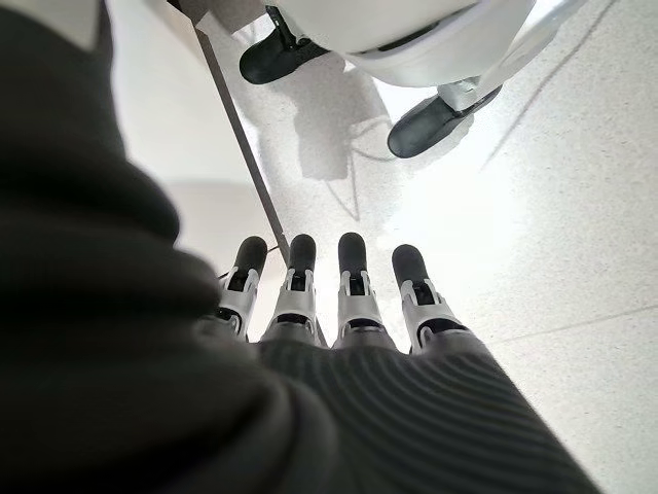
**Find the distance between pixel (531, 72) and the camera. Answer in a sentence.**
The camera is separated from pixel (531, 72) by 18.2 inches.

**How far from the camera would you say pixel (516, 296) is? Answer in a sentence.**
Measured from the camera, pixel (516, 296) is 20.7 inches away.

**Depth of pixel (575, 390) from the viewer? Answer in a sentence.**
The range from the camera to pixel (575, 390) is 20.8 inches.

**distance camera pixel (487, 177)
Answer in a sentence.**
The distance from the camera to pixel (487, 177) is 19.9 inches.

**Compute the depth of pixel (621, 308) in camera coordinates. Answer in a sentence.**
The distance from the camera to pixel (621, 308) is 19.1 inches.

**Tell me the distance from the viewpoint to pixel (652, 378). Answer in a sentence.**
Pixel (652, 378) sits 19.2 inches from the camera.

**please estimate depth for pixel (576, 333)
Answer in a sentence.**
From the lens, pixel (576, 333) is about 20.1 inches away.

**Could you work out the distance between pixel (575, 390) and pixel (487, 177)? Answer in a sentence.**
Pixel (575, 390) and pixel (487, 177) sit about 15.8 inches from each other.

